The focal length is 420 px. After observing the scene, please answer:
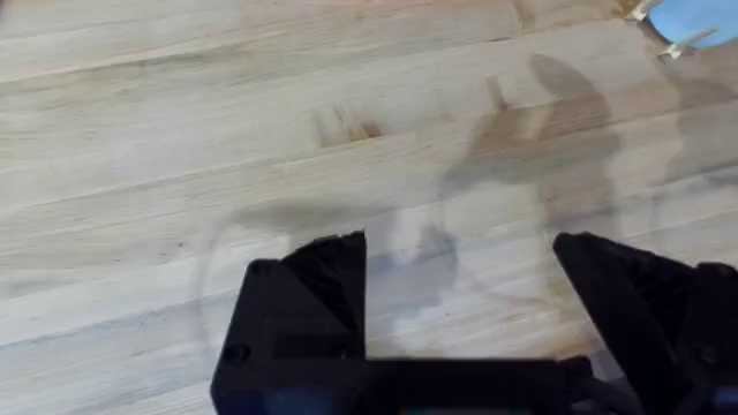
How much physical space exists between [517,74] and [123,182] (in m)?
0.484

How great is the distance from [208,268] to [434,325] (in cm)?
27.0

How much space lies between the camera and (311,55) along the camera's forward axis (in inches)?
19.60

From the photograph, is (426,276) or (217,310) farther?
(426,276)

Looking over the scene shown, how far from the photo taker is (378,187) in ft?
1.642

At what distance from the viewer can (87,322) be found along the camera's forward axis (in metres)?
0.452

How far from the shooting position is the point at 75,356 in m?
0.449

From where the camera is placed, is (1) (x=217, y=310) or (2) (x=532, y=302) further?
(2) (x=532, y=302)

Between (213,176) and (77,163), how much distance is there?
5.67 inches

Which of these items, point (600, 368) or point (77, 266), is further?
point (600, 368)

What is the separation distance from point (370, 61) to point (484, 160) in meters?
0.185

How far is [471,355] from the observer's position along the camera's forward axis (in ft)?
1.665

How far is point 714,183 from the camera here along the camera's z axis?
1.832 feet

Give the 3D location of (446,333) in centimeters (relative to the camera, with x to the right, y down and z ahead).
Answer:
(9.7, 14.6, 50.2)

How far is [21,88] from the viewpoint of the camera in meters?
0.455

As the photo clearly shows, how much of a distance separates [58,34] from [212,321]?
1.180ft

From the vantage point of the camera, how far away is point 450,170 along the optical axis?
51.3 cm

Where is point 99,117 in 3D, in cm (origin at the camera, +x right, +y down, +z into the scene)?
(-29.4, -10.5, 46.4)

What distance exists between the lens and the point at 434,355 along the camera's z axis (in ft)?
1.637

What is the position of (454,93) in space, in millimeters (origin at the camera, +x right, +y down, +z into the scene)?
(110, -145, 519)
